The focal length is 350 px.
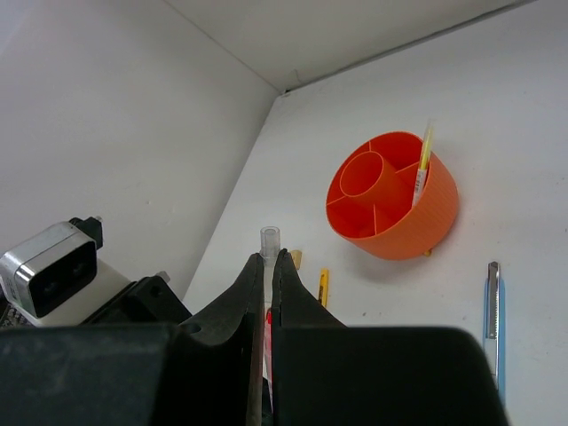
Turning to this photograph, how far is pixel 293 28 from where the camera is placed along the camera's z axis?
76.4cm

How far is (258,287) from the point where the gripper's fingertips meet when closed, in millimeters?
47

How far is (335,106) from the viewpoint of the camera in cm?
74.7

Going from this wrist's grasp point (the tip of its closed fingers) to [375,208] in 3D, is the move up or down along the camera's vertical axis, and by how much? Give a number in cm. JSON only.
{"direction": "up", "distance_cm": 2.8}

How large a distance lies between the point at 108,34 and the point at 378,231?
762 mm

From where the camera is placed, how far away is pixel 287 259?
13.2cm

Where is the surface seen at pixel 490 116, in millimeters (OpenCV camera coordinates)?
(269, -130, 456)

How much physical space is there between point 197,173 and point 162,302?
0.711 metres

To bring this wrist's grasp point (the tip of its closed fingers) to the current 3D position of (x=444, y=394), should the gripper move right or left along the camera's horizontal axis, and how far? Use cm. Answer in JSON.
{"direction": "right", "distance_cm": 1.9}

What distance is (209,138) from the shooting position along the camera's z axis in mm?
920

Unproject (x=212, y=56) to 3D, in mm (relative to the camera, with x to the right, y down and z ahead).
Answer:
(-191, -418, 914)

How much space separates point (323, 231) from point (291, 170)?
0.210 meters

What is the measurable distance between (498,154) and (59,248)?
45.8cm

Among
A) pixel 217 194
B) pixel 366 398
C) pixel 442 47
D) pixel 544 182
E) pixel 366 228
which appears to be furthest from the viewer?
pixel 217 194

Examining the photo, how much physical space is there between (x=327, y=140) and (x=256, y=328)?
66.0cm

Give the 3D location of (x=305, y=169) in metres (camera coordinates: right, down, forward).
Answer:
(0.041, -0.094, 0.720)

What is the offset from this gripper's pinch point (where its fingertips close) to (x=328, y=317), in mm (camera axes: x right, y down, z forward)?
(15, 4, -67)

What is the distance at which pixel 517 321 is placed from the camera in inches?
13.10

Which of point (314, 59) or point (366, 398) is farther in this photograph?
point (314, 59)

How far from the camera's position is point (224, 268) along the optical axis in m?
0.781

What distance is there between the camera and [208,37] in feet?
2.972

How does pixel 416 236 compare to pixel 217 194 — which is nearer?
pixel 416 236

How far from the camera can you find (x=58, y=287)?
0.643 ft

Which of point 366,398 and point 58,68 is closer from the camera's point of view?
point 366,398

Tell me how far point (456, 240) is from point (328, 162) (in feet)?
1.031

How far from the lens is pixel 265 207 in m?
0.770

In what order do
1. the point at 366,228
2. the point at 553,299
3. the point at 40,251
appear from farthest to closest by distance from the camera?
the point at 366,228
the point at 553,299
the point at 40,251
